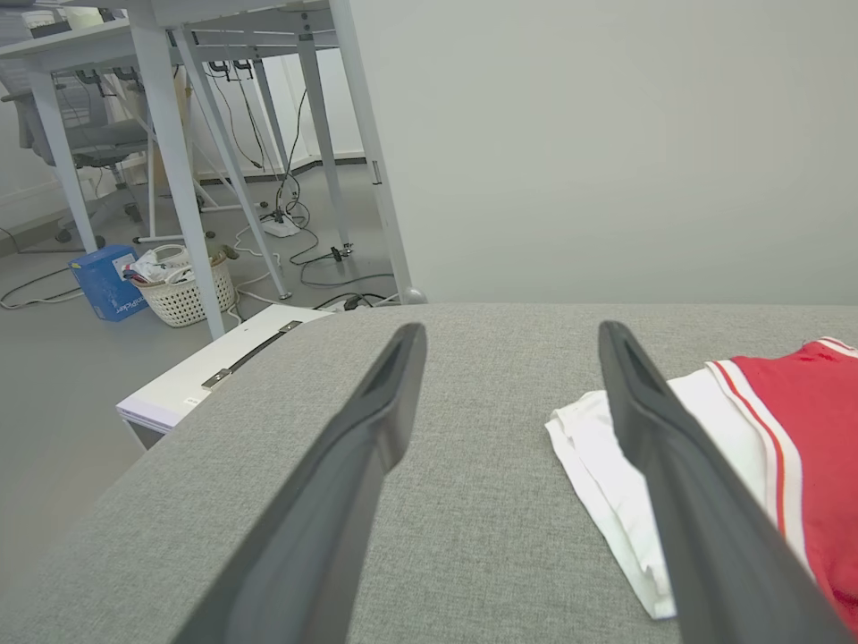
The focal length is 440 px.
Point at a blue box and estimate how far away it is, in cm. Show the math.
Location: (114, 298)
Edge pixels: (98, 249), (126, 316)
Apparent span = sqrt((126 - 98)**2 + (316 - 249)**2) = 73 px
True span ~ 21.4 cm
Distance from the camera = focal length * true span / apparent span = 440 * 21.4 / 73 = 129.0 cm
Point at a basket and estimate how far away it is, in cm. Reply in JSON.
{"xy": [174, 298], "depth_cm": 120.2}
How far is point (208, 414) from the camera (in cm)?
34.4
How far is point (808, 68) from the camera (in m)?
0.453
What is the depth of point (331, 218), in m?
1.981
